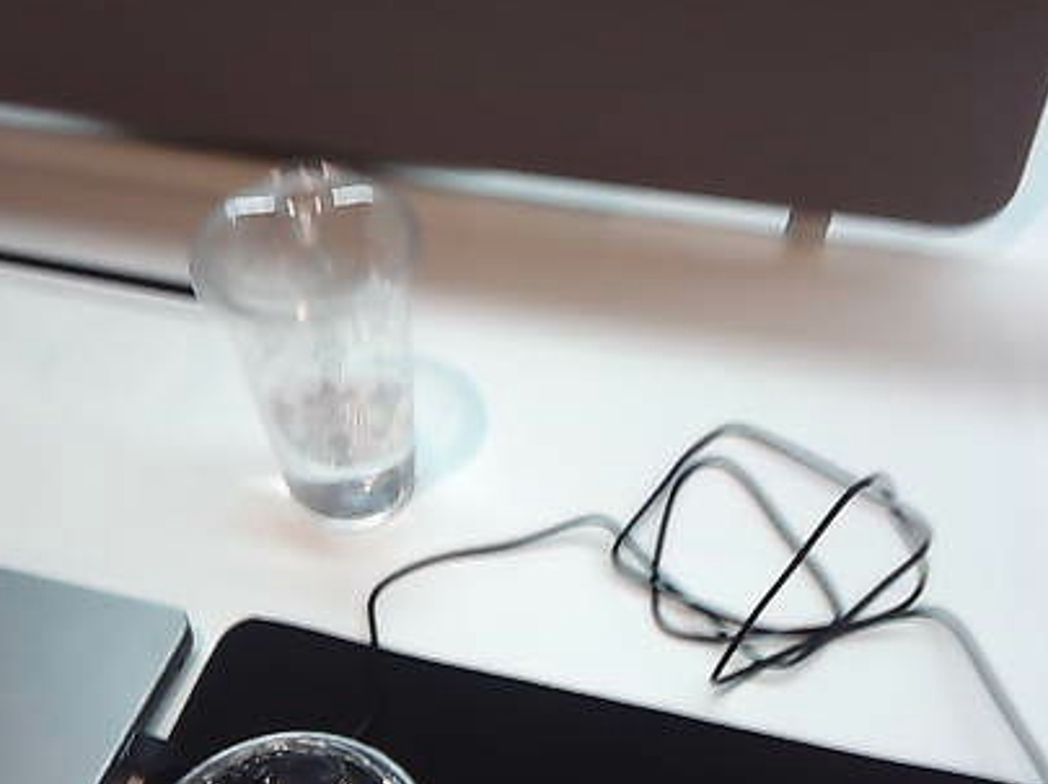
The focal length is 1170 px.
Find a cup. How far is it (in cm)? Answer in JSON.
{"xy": [306, 257], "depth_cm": 47.7}
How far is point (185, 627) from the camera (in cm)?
51.9
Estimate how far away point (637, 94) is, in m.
0.632
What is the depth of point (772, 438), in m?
0.592
